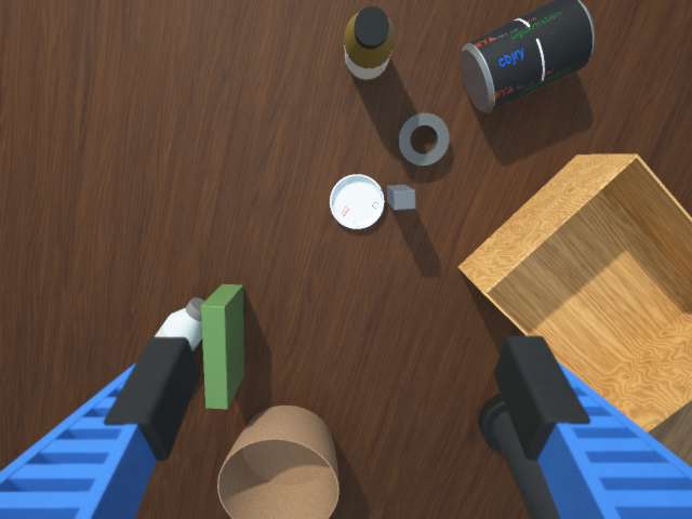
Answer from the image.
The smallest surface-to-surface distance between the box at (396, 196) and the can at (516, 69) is 4.5 inches.
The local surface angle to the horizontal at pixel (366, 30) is 0 degrees.
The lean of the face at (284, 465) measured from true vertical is 90 degrees.
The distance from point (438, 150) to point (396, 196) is 3.8 inches.
